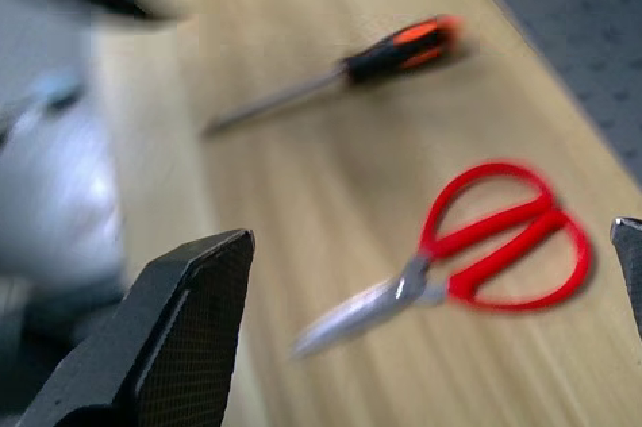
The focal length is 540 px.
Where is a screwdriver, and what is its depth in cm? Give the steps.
Location: (425, 42)
Endpoints: (209, 124), (459, 29)
Span in pixels = √((459 - 209)² + (124 - 29)²) = 267 px
Actual span ≈ 18.1 cm
Distance = focal length · actual span / span in pixels = 540 · 18.1 / 267 = 36.6 cm
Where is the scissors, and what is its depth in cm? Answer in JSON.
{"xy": [383, 302], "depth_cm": 27.9}
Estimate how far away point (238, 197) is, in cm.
31.8
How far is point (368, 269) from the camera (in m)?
0.291
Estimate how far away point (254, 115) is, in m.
0.351
